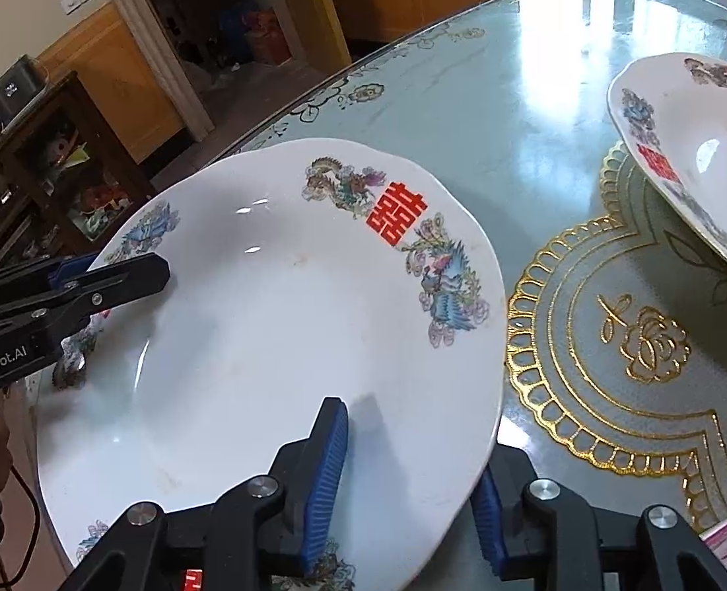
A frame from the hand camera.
Q1. Check if the surface at column 537, row 230 is closer to camera than the surface at column 88, row 239.
[1] Yes
[2] No
A1. 1

Q2. Estimate depth: the surface at column 205, row 140.
[1] 15687 mm
[2] 4171 mm
[3] 8089 mm
[4] 2151 mm
A2. 4

Q3. Is the surface at column 180, row 282 farther from the camera than the surface at column 472, row 404, or is it the other way around?
[1] the surface at column 472, row 404
[2] the surface at column 180, row 282
A3. 2

Q4. depth of the surface at column 660, row 201
[1] 75 mm
[2] 37 mm
[3] 154 mm
[4] 315 mm
A4. 3

Q5. What's the range from the camera to the surface at column 513, row 369?
[1] 136 mm
[2] 68 mm
A5. 1

